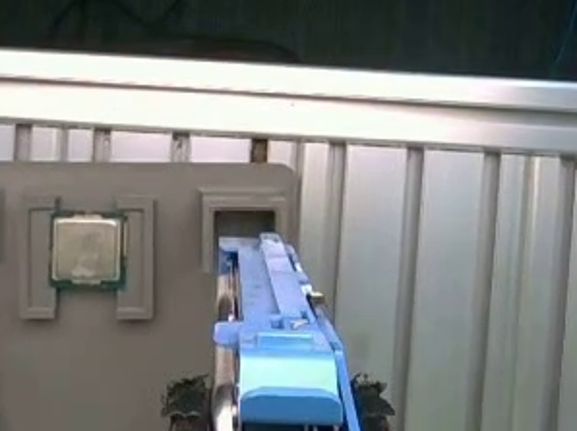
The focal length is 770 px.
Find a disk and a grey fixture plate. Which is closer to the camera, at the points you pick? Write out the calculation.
Disk: at (268, 287), depth ≈ 18.6 cm
Grey fixture plate: at (91, 416), depth ≈ 38.0 cm
Depths: 18.6 < 38.0
Closer to the camera: disk
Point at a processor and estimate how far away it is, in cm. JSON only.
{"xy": [86, 250], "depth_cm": 36.7}
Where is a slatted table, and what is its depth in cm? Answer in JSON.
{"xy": [574, 300], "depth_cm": 39.4}
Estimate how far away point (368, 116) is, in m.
0.390
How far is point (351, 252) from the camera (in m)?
0.391
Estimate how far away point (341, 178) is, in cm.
39.1
